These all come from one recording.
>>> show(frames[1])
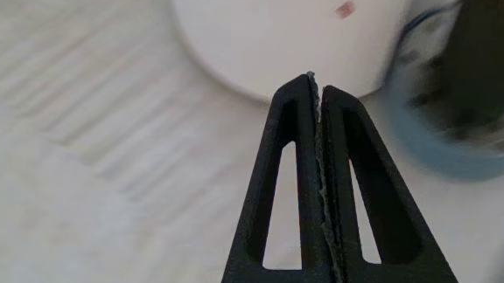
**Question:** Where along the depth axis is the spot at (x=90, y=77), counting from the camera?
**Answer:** About 17.8 in.

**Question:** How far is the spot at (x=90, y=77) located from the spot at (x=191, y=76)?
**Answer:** roughly 3.2 in

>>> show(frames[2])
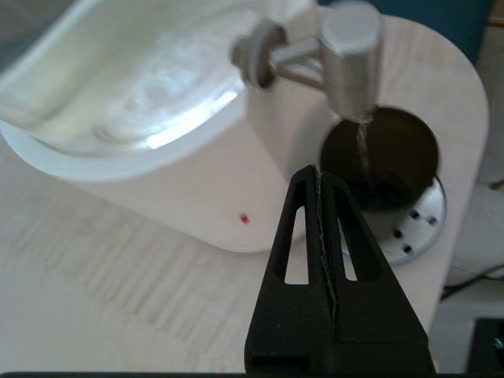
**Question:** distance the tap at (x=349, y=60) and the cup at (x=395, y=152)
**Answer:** Approximately 5.1 in.

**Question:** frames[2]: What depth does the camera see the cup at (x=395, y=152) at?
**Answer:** The depth is 9.5 in.

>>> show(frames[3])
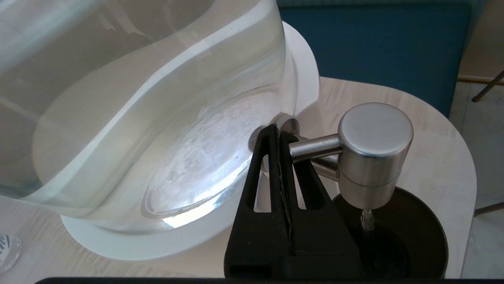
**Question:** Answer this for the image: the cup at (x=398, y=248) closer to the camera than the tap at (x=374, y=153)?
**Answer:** no

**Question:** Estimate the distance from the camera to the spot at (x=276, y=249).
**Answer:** About 2.9 in.

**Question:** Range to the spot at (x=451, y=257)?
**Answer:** Around 10.9 in.

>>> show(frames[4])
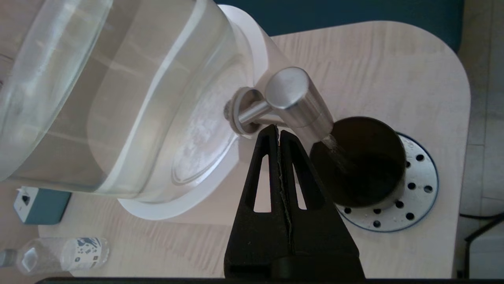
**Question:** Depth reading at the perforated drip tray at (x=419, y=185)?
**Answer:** Approximately 10.7 in.

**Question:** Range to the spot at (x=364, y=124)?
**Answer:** About 8.3 in from the camera.

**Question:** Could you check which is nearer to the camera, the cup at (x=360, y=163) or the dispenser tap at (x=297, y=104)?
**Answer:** Looks like the dispenser tap.

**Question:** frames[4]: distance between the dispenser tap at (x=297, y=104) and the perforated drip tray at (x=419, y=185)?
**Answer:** They're about 8.8 in apart.

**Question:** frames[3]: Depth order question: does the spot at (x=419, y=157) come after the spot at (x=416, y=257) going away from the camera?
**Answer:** yes

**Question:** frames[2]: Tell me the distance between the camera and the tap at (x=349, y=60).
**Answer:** 5.3 in, roughly.

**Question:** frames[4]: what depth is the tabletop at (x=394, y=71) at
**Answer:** About 14.1 in from the camera.

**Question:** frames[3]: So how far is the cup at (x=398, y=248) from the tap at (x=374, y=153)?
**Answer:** I get 5.1 in.

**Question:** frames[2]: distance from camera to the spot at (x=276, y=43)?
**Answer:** Depth: 6.6 in.

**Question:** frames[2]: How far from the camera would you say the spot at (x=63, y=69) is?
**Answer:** 5.7 in or so.

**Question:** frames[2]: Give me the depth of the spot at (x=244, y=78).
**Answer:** I'd say 6.8 in.

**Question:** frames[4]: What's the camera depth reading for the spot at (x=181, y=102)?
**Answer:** Close to 6.5 in.

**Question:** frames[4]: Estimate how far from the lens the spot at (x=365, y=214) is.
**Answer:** About 11.6 in from the camera.

